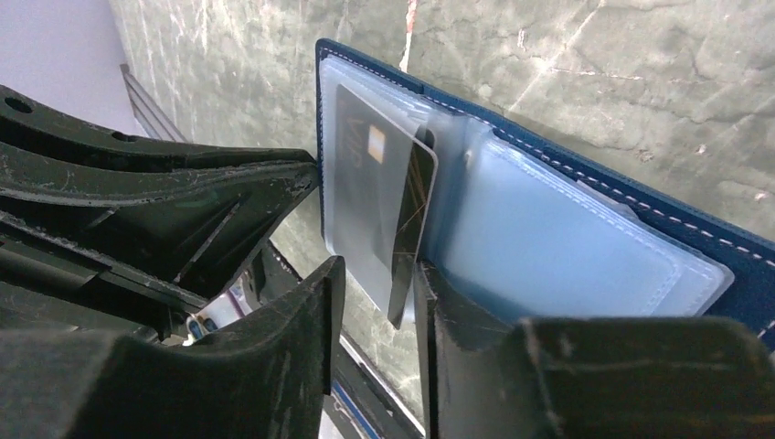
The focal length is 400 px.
(1) By how much, and which way, is the card holder at x=714, y=255 off to the side of the gripper? Answer in cm. Return JSON. Positive means right.
Solution: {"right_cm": 7}
(2) In this picture, how far from the camera is the card holder at x=714, y=255? Answer in cm. Return JSON.
Solution: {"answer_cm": 8}
